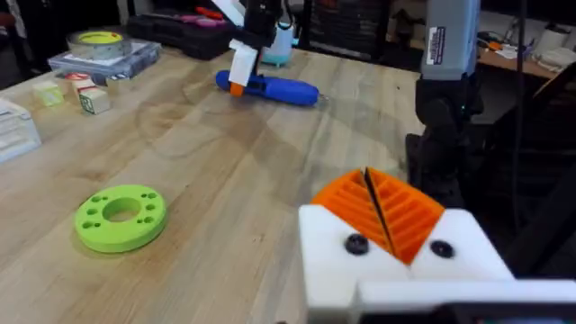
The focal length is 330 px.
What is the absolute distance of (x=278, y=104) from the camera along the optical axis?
0.644 meters

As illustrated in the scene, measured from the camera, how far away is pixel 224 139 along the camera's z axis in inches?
20.47

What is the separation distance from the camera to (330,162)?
0.502m

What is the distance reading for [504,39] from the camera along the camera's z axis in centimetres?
153.2

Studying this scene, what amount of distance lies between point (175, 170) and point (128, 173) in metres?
0.060

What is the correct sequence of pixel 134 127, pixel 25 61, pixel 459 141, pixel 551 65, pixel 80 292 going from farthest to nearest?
1. pixel 25 61
2. pixel 551 65
3. pixel 134 127
4. pixel 459 141
5. pixel 80 292

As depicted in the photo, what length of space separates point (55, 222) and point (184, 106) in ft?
0.989

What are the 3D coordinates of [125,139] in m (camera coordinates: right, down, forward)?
(-0.240, -0.039, 0.492)

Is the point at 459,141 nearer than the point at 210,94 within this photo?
Yes

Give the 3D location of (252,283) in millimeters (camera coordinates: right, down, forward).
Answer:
(-32, 116, 319)

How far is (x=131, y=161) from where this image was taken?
0.450 m

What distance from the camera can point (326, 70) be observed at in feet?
2.746

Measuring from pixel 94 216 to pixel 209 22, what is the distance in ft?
2.002

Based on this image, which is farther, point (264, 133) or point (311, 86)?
point (311, 86)

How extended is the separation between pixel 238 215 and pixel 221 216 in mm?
19

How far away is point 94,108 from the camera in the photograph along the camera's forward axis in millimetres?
531

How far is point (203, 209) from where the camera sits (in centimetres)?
39.2

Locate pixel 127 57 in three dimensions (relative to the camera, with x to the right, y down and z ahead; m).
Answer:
(-0.320, -0.219, 0.663)

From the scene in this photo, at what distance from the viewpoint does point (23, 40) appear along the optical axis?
2.329 metres

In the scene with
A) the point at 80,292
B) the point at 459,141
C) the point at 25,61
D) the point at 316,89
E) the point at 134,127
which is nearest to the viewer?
the point at 80,292

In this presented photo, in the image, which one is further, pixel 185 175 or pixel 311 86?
pixel 311 86

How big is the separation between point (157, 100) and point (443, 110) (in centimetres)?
47.6

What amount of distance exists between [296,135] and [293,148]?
4.0cm
